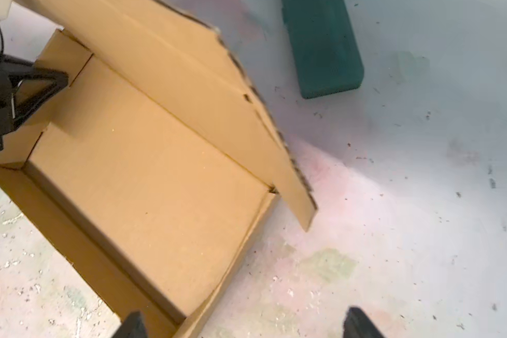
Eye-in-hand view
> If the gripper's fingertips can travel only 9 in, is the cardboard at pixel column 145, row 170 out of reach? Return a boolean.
true
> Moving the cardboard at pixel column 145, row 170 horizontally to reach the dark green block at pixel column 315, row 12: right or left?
right
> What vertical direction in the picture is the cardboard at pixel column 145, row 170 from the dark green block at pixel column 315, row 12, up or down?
down
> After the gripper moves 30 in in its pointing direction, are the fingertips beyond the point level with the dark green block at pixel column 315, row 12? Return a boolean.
true
